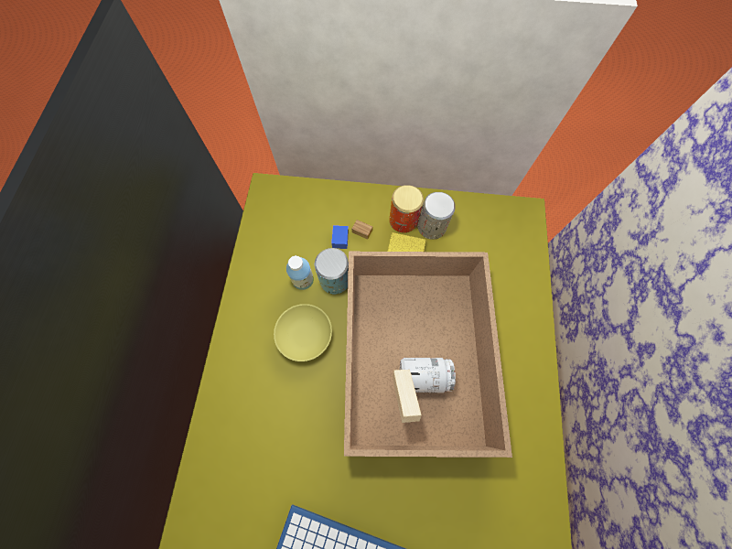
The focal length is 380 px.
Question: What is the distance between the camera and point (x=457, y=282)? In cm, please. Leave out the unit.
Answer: 91.3

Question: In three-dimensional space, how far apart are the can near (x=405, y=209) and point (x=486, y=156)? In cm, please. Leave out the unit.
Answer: 42.5

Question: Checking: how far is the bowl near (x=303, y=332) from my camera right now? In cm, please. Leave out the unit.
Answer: 86.6

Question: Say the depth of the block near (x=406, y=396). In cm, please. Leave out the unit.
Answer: 70.3

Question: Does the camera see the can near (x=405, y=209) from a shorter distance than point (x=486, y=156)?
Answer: yes

